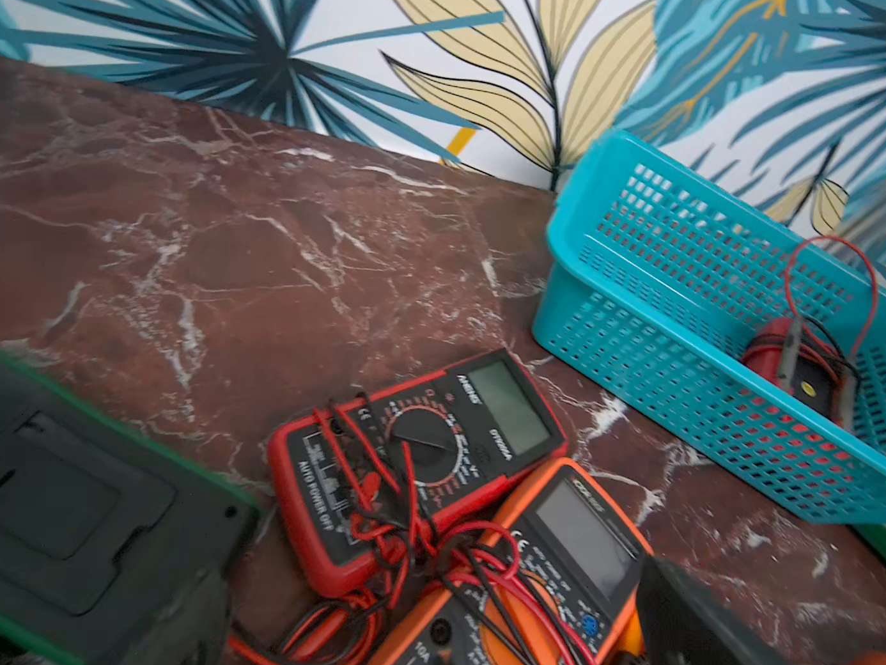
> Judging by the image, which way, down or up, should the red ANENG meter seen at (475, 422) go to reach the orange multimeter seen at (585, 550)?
down
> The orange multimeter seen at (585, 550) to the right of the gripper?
yep
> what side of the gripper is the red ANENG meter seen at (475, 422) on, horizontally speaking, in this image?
right
